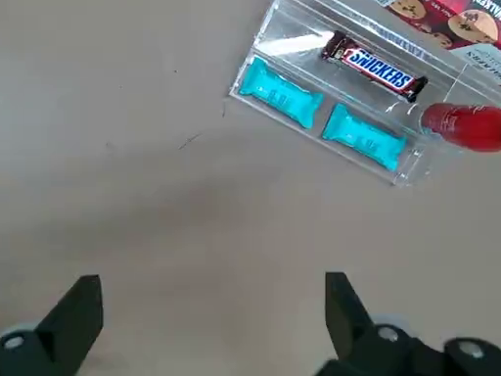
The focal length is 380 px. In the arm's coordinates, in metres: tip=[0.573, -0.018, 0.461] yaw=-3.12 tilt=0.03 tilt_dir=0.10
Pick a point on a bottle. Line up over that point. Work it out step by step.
Bottle: pixel (477, 128)
Going straight down, the gripper lands at: (242, 143)
Gap right in the picture ≈ 0.254 m
Gap up in the picture ≈ 0.039 m
Picture right, in the arm's axes = (cos(yaw), sin(yaw)) = (cos(-3.12), sin(-3.12)) = (-1.000, -0.022)
Picture up, in the arm's axes = (-sin(yaw), cos(yaw)) = (0.022, -1.000)
Move = gap right · picture right + gap up · picture up = 0.254 · (-1.000, -0.022) + 0.039 · (0.022, -1.000) = (-0.253, -0.045) m
Goal = tip + move = (0.573, -0.018) + (-0.253, -0.045) = (0.320, -0.063) m
Distance to move = √((-0.253)² + (-0.045)²) = 0.257 m
Already lined up (within 0.02 m)? 0.257 ≥ 0.02, so no
